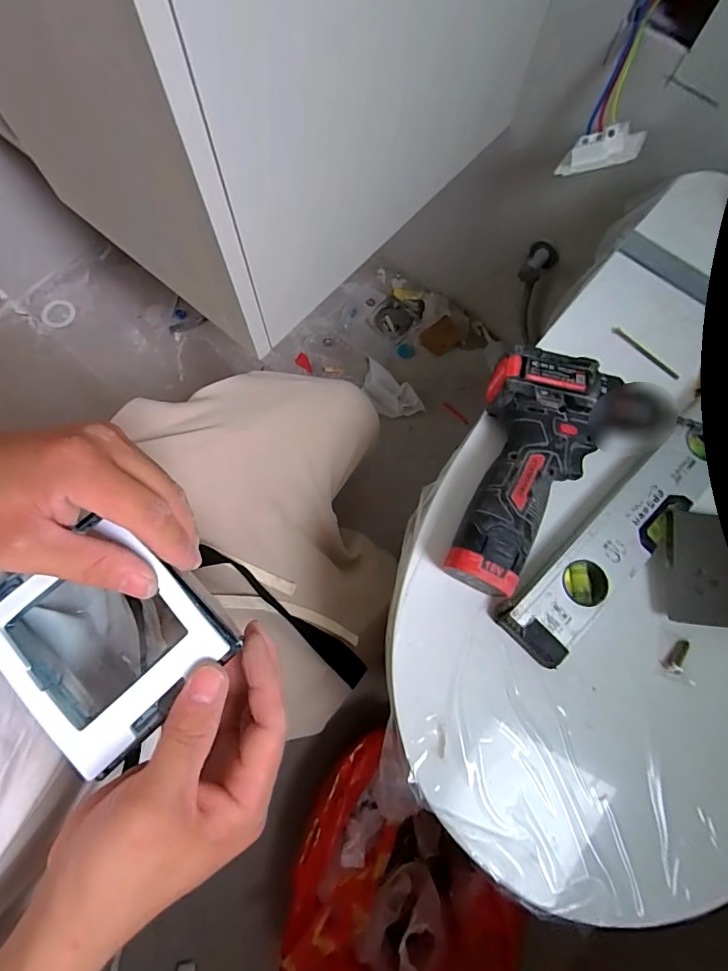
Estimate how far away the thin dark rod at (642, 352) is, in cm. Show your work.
Edges: (612, 327), (679, 378)
True span ~ 7.8 cm
Apparent span = sqrt((679 - 612)**2 + (378 - 327)**2) = 84 px
Focal length ~ 450 px
Depth = focal length * true span / apparent span = 450 * 7.8 / 84 = 41.8 cm
